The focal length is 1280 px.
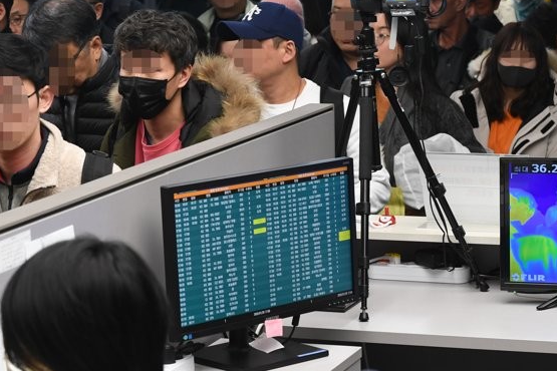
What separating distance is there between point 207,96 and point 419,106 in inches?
42.8

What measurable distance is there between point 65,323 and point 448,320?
197 cm

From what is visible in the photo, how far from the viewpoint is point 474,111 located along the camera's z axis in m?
4.83

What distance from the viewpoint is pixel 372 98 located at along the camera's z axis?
11.6 ft

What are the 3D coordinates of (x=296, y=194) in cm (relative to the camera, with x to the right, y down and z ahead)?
(4, 2, 314)

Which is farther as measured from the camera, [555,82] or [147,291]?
[555,82]

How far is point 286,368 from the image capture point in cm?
306

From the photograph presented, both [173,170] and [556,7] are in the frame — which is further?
[556,7]

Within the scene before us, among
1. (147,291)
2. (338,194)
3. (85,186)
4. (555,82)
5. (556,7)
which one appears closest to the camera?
(147,291)

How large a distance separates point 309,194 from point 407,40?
74cm

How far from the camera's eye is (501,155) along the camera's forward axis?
371cm

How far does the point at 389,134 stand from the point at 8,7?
2.77 m

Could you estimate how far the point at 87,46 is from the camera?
444 cm

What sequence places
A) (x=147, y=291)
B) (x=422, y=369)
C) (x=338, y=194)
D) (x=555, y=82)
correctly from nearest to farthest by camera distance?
(x=147, y=291)
(x=338, y=194)
(x=422, y=369)
(x=555, y=82)

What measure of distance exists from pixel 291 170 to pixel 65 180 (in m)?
0.56

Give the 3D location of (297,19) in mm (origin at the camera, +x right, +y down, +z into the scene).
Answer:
(63, -557, 4310)

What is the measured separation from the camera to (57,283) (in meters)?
1.64

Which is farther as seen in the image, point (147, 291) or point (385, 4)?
point (385, 4)

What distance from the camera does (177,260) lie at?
2890mm

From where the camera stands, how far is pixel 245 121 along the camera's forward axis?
378cm

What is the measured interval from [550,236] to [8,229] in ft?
5.85

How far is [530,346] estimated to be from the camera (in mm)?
3281

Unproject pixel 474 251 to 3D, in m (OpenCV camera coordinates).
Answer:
(0.61, 0.21, 4.01)
